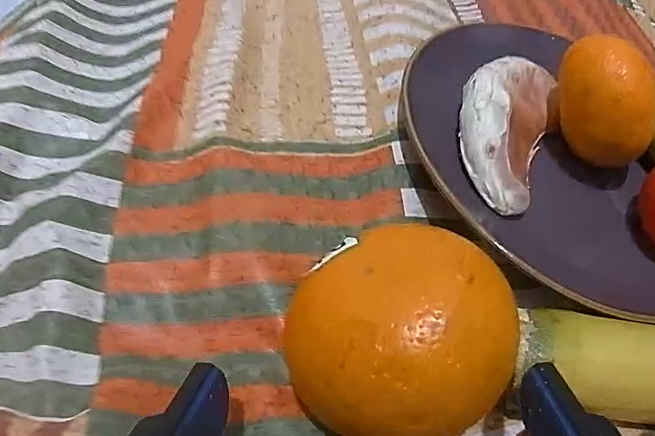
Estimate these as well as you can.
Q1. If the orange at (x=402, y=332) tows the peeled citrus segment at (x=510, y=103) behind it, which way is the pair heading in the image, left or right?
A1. left

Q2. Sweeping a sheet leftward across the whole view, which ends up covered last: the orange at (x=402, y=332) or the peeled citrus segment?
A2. the orange

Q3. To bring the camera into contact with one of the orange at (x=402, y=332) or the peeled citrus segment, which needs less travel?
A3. the orange

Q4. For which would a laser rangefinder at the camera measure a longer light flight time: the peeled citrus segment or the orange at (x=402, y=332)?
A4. the peeled citrus segment

